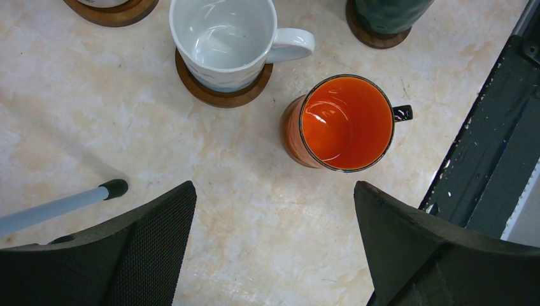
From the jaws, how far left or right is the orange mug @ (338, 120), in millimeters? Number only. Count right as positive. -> +76
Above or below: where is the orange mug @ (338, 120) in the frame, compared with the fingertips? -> above
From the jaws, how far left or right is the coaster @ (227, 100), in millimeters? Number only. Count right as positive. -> -53
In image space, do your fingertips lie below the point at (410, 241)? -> no
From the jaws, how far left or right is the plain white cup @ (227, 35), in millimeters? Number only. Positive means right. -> -54
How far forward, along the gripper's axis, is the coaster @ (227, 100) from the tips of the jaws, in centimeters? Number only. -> 16.4
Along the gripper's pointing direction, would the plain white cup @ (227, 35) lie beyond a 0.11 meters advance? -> yes
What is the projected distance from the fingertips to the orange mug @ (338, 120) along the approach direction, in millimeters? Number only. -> 160
